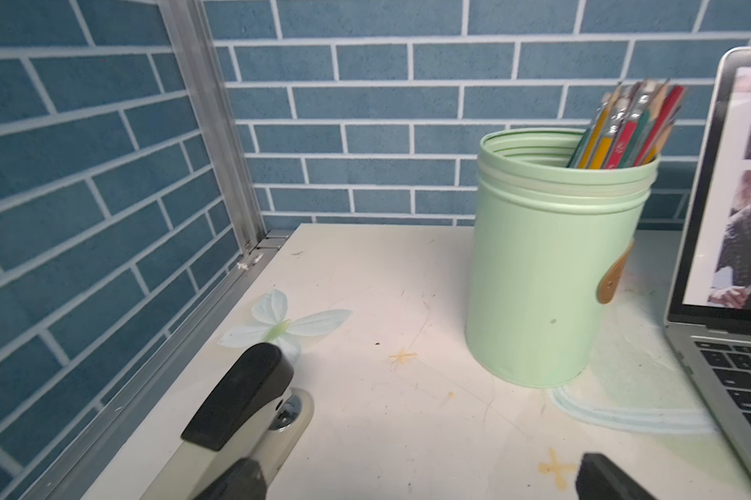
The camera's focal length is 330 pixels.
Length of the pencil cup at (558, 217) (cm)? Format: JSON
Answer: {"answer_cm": 18.6}
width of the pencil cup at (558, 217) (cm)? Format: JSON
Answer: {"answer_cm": 9.8}
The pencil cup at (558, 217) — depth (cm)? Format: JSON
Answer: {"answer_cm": 18.7}
